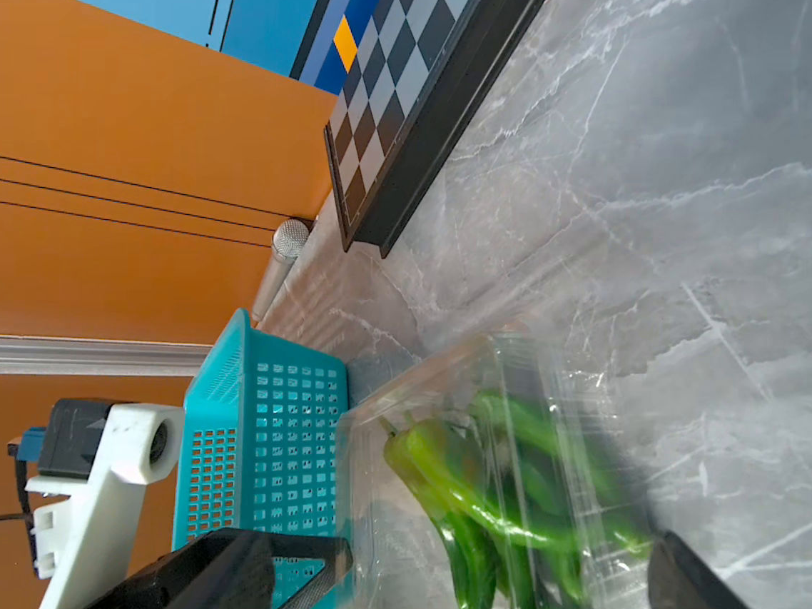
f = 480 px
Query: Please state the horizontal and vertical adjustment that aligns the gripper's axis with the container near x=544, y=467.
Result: It's 4.0 centimetres to the right and 8.4 centimetres down in the gripper's frame.
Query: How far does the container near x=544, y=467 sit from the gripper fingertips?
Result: Roughly 13.9 centimetres.
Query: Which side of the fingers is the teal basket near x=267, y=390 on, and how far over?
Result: Estimate: 16.1 centimetres to the left.
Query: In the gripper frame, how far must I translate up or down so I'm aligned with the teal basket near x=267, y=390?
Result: Go 16.7 centimetres down.
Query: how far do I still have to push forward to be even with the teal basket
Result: Still 26.0 centimetres.
